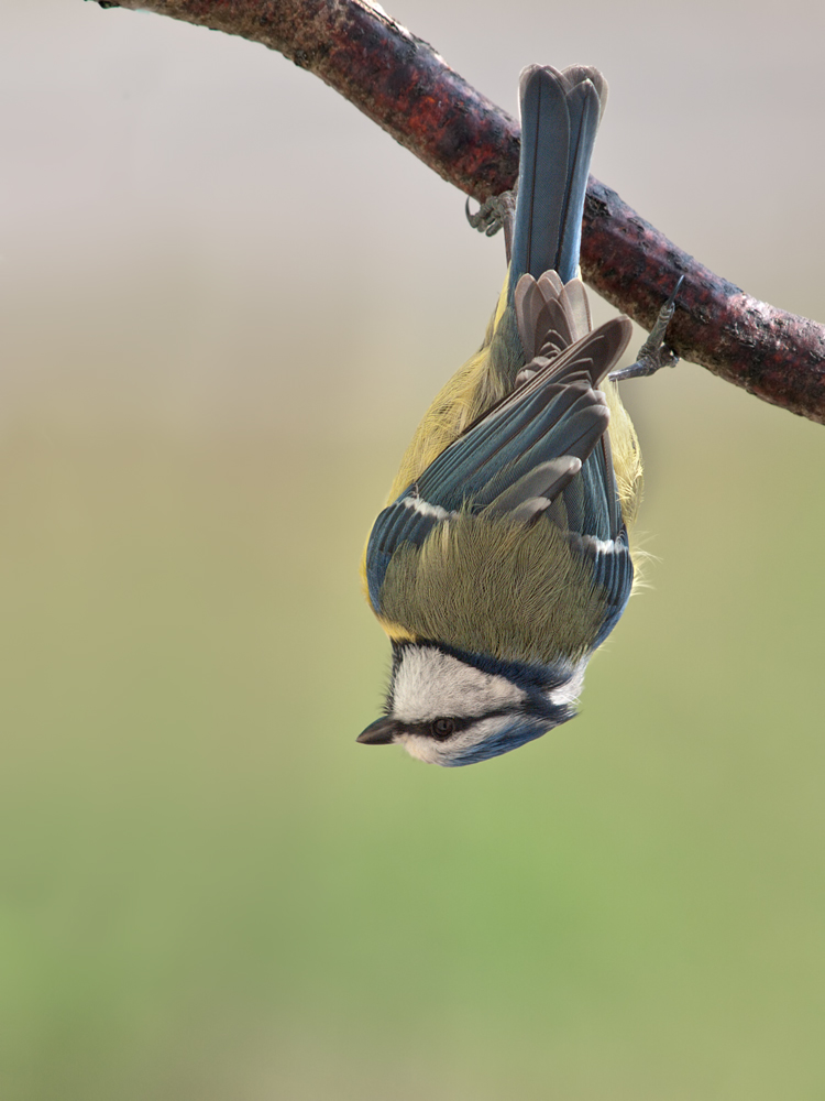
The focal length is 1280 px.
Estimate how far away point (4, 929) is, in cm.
25.9
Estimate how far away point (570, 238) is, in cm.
19.0
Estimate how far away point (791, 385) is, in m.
0.192
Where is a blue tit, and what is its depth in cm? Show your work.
Location: (512, 484)
Endpoints: (462, 760), (583, 66)
Size in the image = √((583 - 462)² + (760 - 66)²) = 704 px
Physical size ≈ 10.8 cm
Depth = focal length · physical size / size in the image = 1280 · 10.8 / 704 = 19.6 cm
